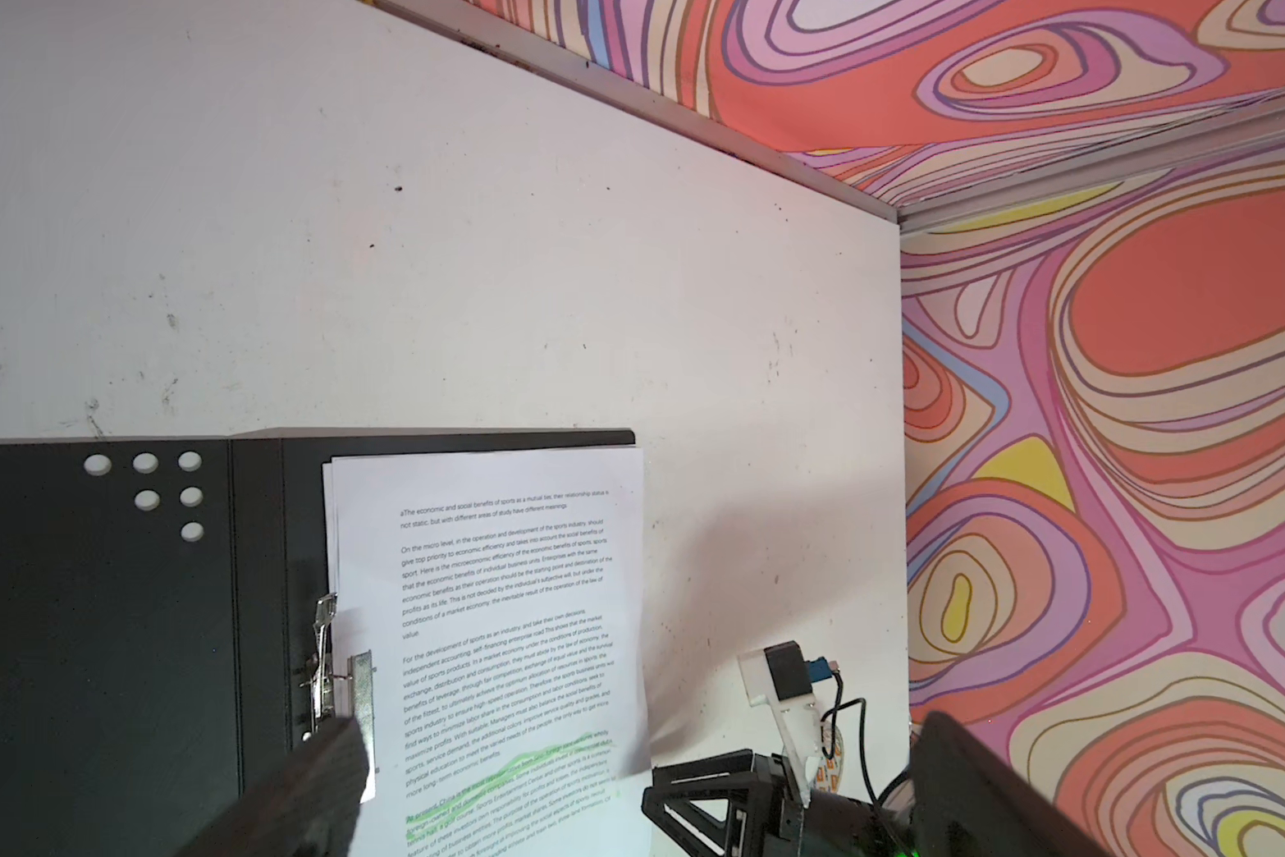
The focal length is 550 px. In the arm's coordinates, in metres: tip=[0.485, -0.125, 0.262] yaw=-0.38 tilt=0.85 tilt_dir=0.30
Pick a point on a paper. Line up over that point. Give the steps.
Paper: pixel (486, 548)
Where the gripper would land: (295, 560)
Gap right in the picture ≈ 0.104 m
Gap up in the picture ≈ -0.005 m, ignoring height (the point only appears above the landing spot because of the viewpoint)
Picture right, in the arm's axes = (cos(yaw), sin(yaw)) = (cos(-0.38), sin(-0.38)) = (0.929, -0.371)
Picture up, in the arm's axes = (-sin(yaw), cos(yaw)) = (0.371, 0.929)
Move = gap right × picture right + gap up × picture up = 0.104 × (0.929, -0.371) + (-0.005) × (0.371, 0.929) = (0.095, -0.043) m
Goal = tip + move = (0.485, -0.125) + (0.095, -0.043) = (0.580, -0.168) m
Distance to move = √(0.095² + (-0.043)²) = 0.104 m
Lined up already (within 0.02 m)? 0.104 ≥ 0.02, so no
